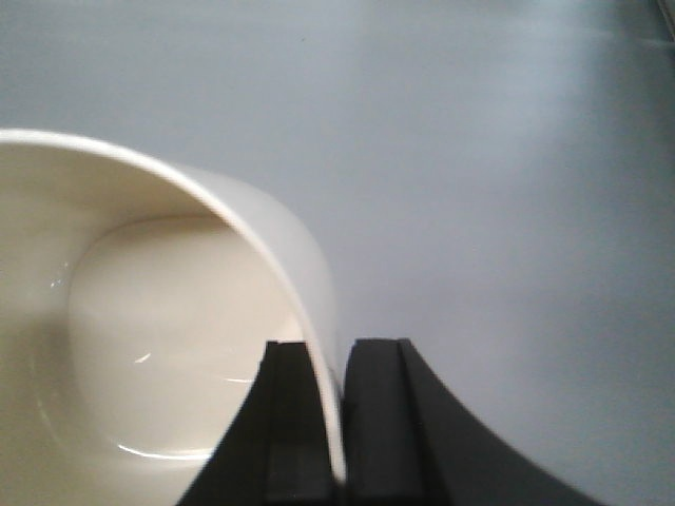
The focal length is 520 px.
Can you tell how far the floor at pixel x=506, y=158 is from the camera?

Close to 1.5 meters.

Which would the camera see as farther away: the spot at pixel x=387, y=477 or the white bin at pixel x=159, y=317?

The white bin at pixel x=159, y=317 is the more distant one.

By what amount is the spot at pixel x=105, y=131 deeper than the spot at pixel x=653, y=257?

Approximately 0.2 meters.

